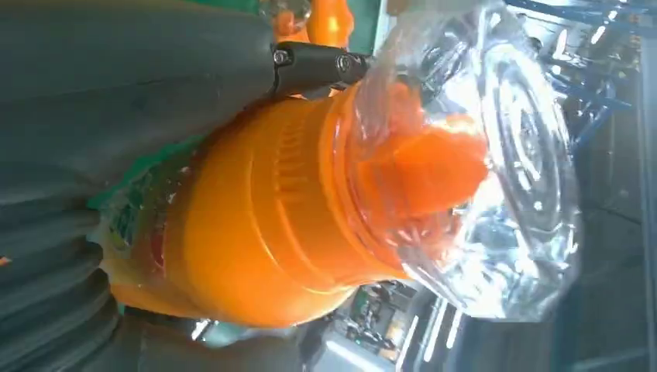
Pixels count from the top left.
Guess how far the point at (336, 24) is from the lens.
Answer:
Roughly 0.467 meters.
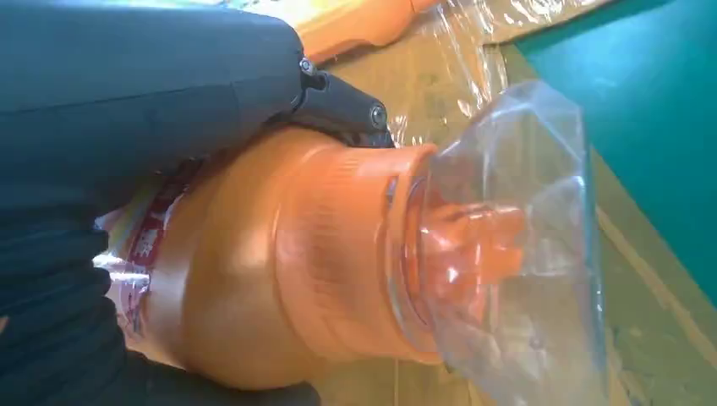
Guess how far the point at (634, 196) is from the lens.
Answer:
Roughly 0.142 meters.
